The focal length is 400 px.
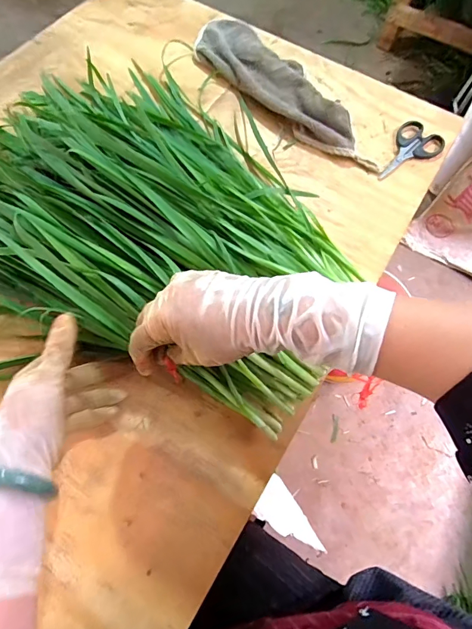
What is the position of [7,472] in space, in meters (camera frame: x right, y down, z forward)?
(-0.152, 0.105, 0.268)

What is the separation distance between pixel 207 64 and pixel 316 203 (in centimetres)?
28.1

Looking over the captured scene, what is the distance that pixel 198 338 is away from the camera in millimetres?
268

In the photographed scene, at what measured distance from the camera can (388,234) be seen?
0.487 meters

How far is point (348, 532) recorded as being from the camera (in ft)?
2.721

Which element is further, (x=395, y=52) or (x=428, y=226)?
(x=395, y=52)

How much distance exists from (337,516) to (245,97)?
31.66 inches

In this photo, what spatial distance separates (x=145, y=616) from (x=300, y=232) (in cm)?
36.9

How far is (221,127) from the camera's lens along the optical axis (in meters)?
0.544

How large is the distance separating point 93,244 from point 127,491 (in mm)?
225

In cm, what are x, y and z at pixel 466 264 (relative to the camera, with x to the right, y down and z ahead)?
(63.9, -14.0, 111.5)

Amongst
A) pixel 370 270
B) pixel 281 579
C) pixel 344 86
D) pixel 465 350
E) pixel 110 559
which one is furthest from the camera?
pixel 344 86

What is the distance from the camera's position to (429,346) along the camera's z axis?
0.743 ft

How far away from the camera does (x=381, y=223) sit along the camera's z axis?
494 millimetres

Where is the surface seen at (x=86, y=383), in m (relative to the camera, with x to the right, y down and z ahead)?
(-0.139, 0.064, 0.372)

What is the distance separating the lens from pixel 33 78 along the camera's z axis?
0.568 metres

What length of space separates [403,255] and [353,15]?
3.804 ft

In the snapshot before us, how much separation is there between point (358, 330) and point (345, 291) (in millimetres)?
28

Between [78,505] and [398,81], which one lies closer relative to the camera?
[78,505]

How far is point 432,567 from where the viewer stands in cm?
80.4

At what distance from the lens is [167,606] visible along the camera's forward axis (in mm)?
325

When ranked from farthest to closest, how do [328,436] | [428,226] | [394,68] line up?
[394,68], [428,226], [328,436]

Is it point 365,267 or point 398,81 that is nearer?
point 365,267
